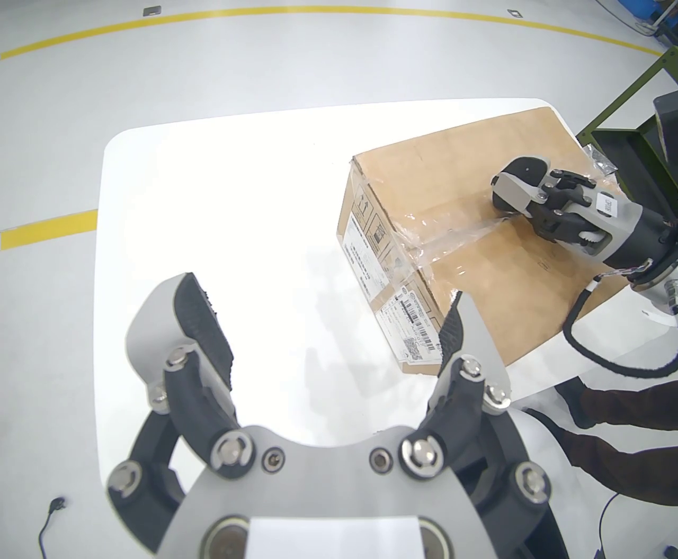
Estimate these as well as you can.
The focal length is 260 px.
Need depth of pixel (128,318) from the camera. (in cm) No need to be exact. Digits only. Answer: 34
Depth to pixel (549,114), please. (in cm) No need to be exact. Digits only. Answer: 31
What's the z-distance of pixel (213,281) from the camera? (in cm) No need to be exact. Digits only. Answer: 36
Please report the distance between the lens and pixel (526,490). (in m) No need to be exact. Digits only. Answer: 0.06
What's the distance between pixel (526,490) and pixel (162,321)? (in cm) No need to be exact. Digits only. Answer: 12
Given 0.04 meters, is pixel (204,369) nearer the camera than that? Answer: No.
